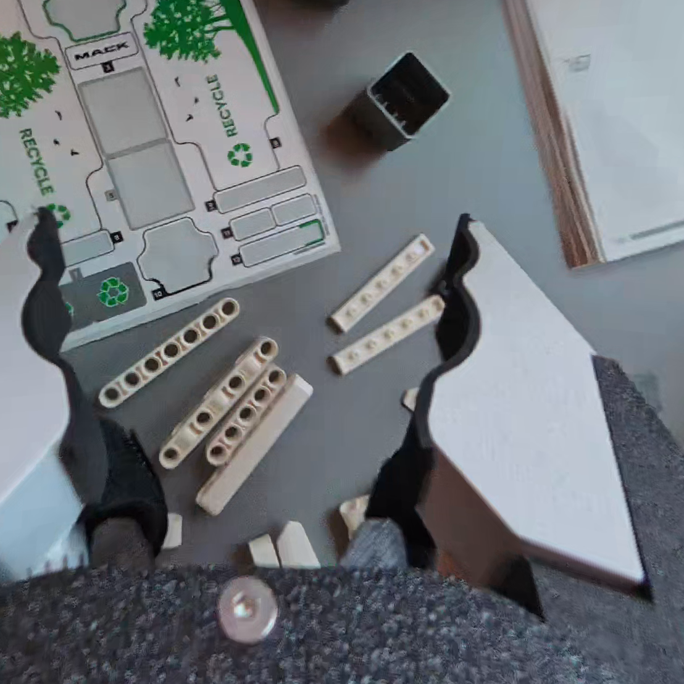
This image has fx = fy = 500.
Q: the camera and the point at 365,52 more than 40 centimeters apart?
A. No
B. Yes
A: A
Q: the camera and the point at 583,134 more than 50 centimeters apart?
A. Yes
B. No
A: B
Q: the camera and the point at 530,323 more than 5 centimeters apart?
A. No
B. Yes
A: B
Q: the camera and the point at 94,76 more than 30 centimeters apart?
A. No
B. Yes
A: A
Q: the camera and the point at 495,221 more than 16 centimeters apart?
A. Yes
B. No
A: A
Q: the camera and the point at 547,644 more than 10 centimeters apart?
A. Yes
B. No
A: B
